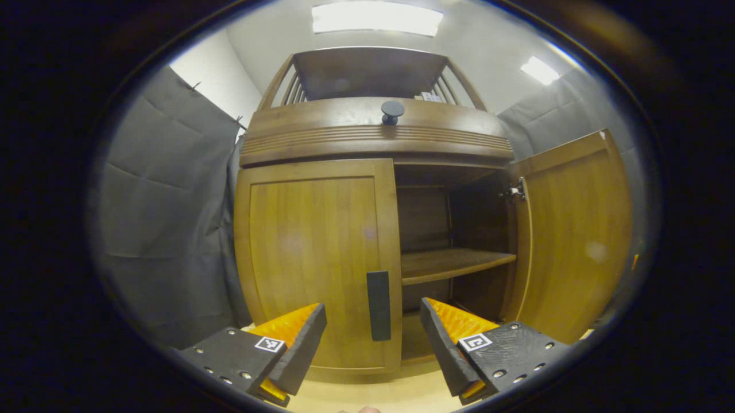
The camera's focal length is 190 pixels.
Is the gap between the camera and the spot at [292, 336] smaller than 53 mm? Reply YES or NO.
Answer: NO
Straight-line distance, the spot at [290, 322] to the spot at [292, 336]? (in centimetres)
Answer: Somewhere around 1.8 cm.
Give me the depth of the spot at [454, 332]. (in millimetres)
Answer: I'd estimate 76 mm.
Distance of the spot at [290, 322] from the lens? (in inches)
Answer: It's about 3.7 in away.
